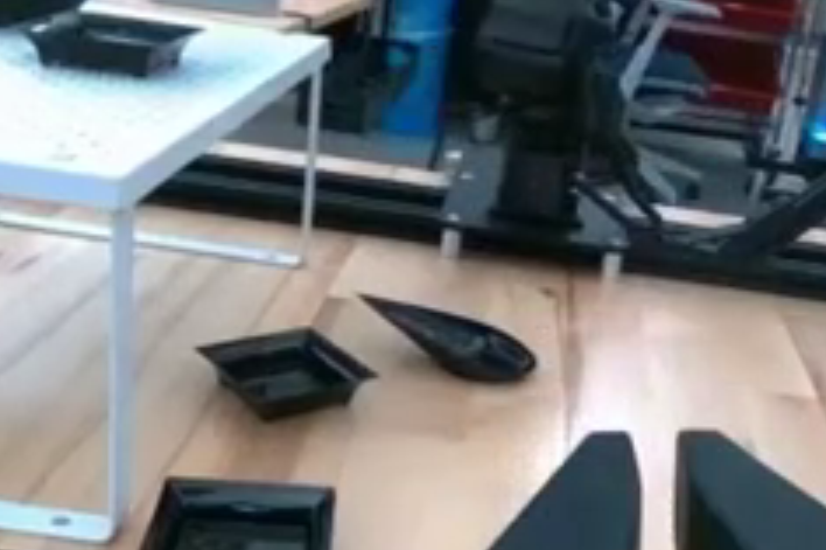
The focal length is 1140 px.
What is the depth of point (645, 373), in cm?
61.8
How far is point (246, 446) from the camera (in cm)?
48.2
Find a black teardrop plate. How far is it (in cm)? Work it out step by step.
Location: (474, 352)
Endpoints: (386, 321), (532, 370)
Apparent span = √((532 - 386)² + (370 - 321)²) = 154 px
Physical span ≈ 8.1 cm
Distance from the camera = focal length × physical span / apparent span = 1140 × 8.1 / 154 = 60.0 cm
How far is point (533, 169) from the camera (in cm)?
74.8
